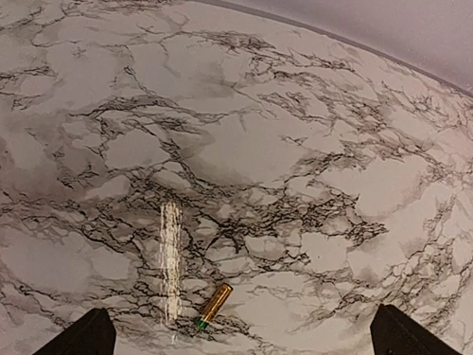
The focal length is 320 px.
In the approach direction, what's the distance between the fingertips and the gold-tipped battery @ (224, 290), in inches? 4.6 in
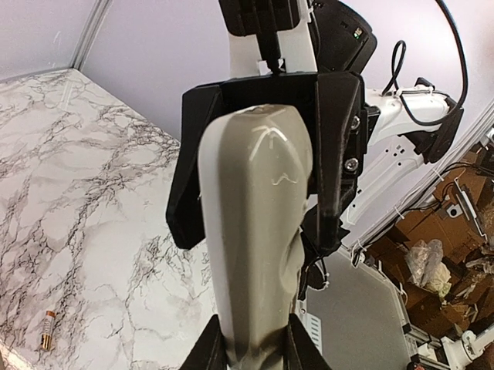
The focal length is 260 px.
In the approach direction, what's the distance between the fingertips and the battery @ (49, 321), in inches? 2.1 in
